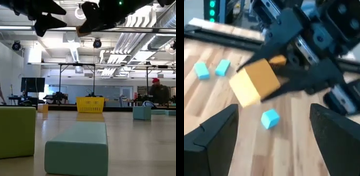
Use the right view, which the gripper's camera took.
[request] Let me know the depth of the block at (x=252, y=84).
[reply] Along the camera's viewing axis, the block at (x=252, y=84) is 14.1 cm out.
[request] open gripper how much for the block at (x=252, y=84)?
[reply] Width-wise, the block at (x=252, y=84) comes in at 4.0 cm.
